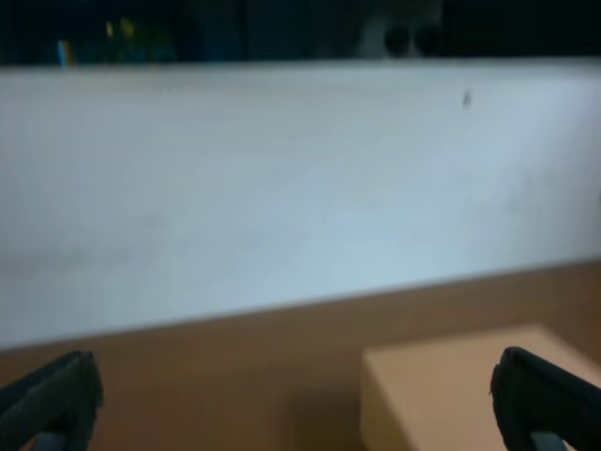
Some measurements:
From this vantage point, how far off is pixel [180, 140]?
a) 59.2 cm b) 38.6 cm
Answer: a)
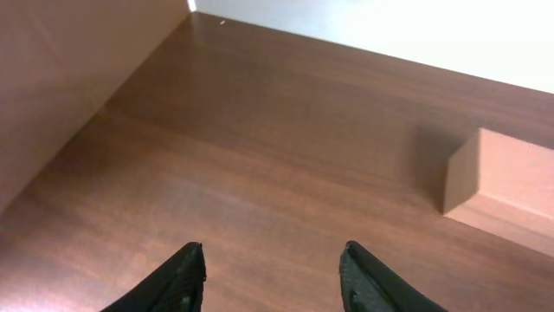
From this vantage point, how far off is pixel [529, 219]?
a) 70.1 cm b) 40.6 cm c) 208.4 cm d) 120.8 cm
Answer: b)
